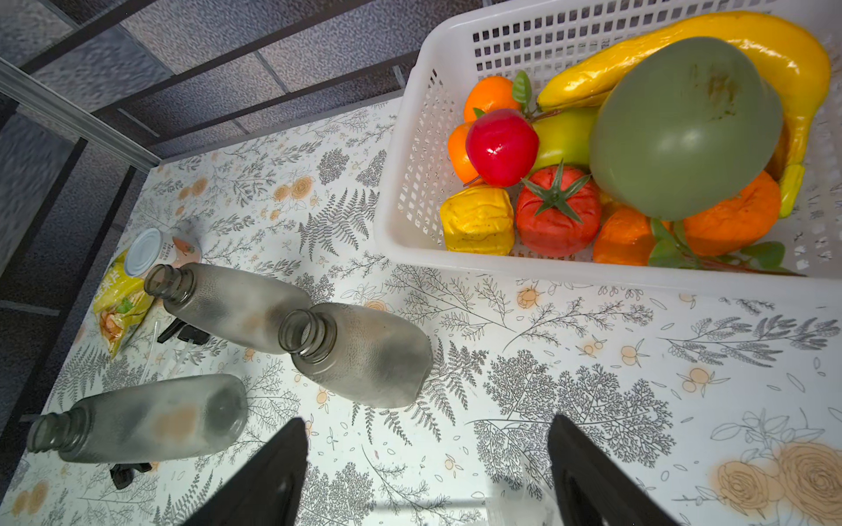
Prompt: Figure out the distance from the fingertips to the bottle at (x=180, y=417). Measure in cm.
Response: 33.0 centimeters

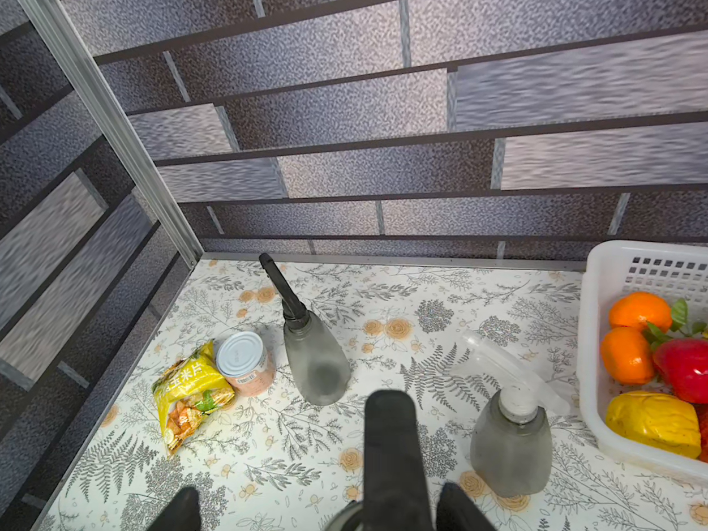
Prompt: Figure out the distance from the fingertips to the black spray nozzle at (x=296, y=313). Measure in cm.
Response: 36.0 centimeters

